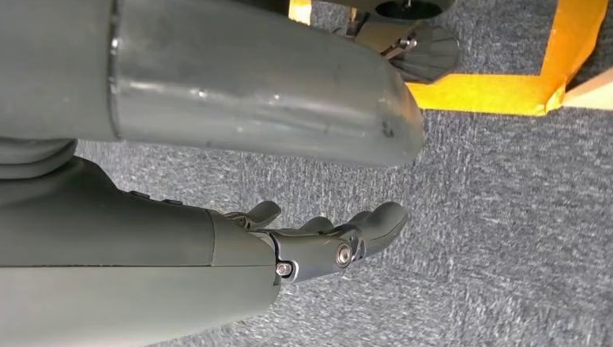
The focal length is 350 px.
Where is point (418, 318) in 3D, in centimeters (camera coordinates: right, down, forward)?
(16.8, 21.9, 52.6)

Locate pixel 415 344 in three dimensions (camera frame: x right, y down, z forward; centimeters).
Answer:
(16.5, 25.9, 53.0)

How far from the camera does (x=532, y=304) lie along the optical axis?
463mm

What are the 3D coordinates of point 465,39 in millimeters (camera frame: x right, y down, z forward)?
(214, -180, 468)

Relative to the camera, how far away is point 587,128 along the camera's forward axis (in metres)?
0.425

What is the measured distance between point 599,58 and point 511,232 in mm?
234

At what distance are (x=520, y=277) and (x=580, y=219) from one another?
4.13 inches

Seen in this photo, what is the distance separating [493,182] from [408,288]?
0.197m

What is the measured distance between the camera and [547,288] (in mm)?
455

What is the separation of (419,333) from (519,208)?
9.26 inches

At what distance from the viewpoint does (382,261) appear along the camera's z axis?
0.541m

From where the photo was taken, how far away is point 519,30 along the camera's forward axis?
441 mm

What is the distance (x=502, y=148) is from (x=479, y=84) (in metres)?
0.091

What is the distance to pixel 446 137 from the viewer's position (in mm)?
491

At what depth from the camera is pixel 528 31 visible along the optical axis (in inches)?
17.17

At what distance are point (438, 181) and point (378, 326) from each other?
0.246m

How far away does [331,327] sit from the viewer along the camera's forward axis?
585mm

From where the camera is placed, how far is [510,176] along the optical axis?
1.519ft
